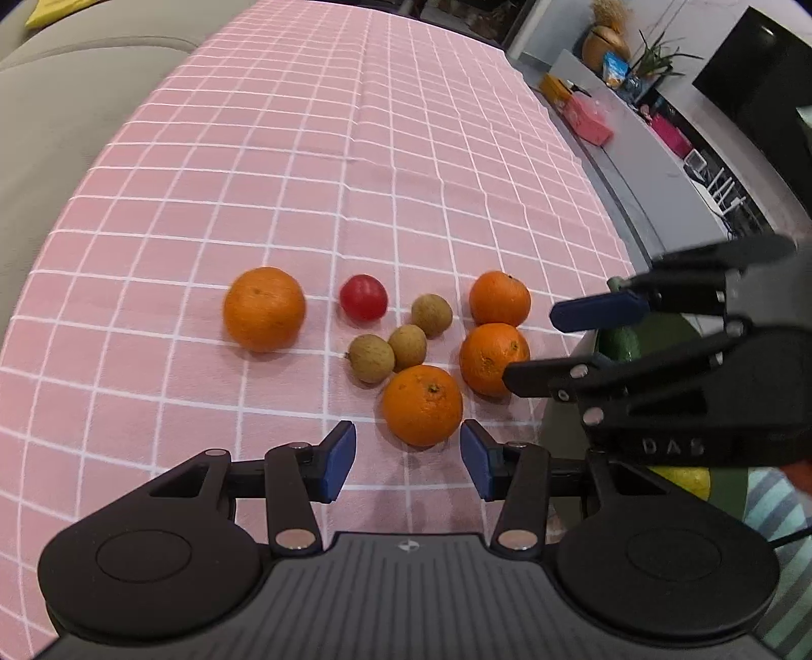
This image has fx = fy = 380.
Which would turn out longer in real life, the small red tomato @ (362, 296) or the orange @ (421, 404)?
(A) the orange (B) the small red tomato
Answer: (A) the orange
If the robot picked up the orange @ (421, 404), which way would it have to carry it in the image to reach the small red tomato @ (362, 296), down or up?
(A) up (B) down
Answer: (A) up
